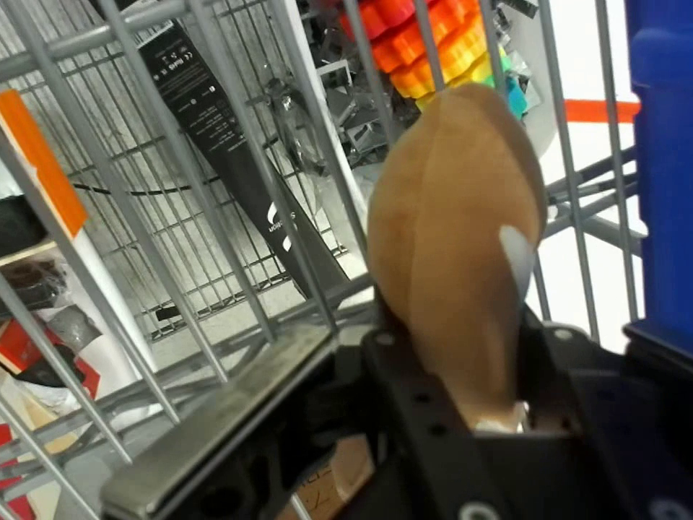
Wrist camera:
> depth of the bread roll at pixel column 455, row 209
12.6 cm
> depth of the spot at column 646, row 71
16.3 cm
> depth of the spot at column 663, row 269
18.6 cm
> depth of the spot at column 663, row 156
17.1 cm
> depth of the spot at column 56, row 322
54.3 cm
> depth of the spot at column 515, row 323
12.9 cm
